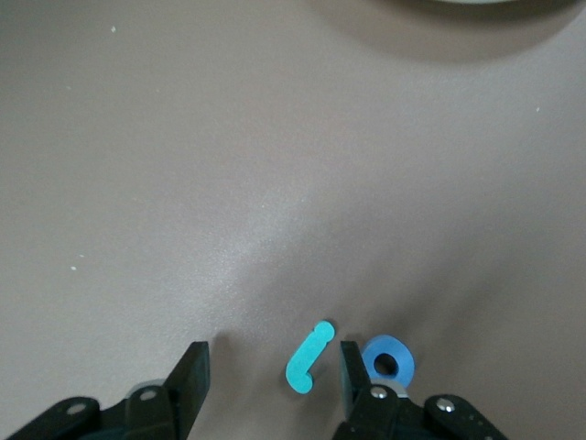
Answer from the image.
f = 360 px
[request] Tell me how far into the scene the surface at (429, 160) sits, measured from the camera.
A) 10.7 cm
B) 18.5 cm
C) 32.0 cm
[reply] B)
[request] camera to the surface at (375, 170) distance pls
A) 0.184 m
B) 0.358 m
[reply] A)
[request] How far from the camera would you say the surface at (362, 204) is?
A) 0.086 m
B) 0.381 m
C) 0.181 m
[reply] C)
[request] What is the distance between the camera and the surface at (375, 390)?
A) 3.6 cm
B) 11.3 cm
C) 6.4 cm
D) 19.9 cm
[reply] B)
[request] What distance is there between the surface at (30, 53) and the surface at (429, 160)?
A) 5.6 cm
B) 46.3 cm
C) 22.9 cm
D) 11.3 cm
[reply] C)
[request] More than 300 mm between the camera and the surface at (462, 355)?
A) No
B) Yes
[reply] A)
